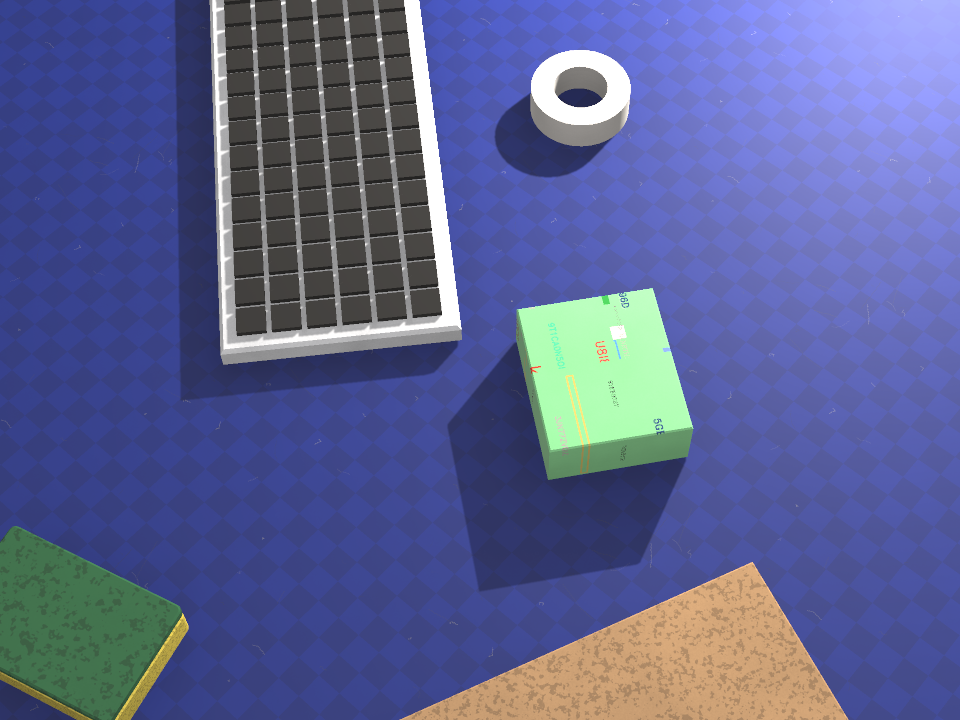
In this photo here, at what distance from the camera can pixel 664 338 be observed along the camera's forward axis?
82.0 centimetres

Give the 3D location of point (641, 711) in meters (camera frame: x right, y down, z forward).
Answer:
(0.068, 0.149, 0.663)

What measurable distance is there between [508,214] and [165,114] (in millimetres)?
221

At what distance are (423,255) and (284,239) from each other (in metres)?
0.079

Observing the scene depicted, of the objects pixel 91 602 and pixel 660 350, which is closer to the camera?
pixel 91 602

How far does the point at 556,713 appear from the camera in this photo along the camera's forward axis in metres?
0.663

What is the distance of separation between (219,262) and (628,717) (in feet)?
1.179

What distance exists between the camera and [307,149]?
2.982 ft

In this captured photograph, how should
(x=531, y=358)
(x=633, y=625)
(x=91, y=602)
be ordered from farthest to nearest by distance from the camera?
(x=531, y=358) → (x=91, y=602) → (x=633, y=625)

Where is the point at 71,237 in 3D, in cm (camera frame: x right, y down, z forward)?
(-23.4, -7.0, 89.9)

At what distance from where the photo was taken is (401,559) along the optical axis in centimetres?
78.9

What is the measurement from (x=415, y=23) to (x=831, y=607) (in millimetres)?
436

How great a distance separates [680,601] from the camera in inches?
27.15

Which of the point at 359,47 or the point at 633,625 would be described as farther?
the point at 359,47

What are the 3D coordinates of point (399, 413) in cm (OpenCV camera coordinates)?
(-4.3, 2.8, 83.4)

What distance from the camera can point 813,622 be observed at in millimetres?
768

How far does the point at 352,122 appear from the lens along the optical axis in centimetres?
91.9

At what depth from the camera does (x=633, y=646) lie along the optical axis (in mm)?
679

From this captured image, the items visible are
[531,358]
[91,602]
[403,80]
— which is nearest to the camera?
[91,602]

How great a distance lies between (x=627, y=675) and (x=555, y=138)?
0.371 meters

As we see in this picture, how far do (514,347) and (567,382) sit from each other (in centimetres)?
5.8

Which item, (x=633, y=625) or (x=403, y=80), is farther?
(x=403, y=80)

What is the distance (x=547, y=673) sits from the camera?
2.208 feet
